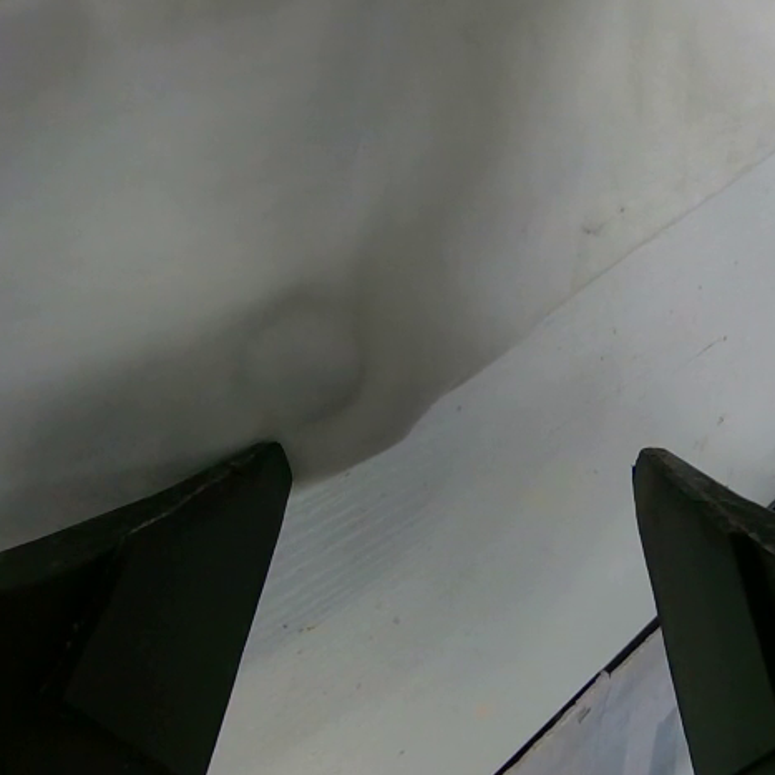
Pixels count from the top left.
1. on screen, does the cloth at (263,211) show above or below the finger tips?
above
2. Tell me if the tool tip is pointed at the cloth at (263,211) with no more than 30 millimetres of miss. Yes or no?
no
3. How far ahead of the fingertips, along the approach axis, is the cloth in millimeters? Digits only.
25
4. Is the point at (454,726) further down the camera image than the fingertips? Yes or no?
yes
